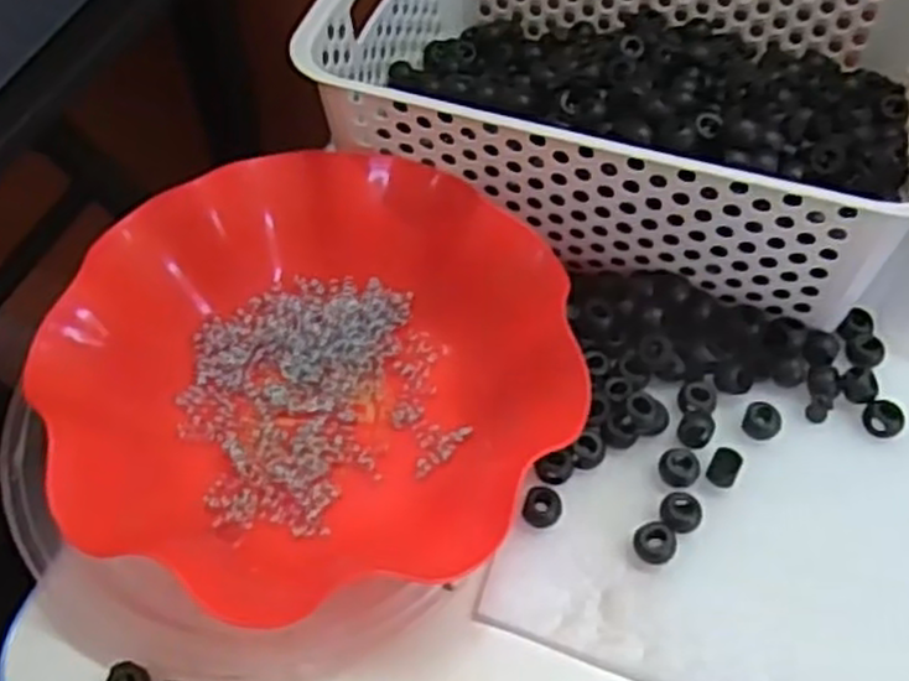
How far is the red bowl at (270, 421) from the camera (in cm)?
42.8
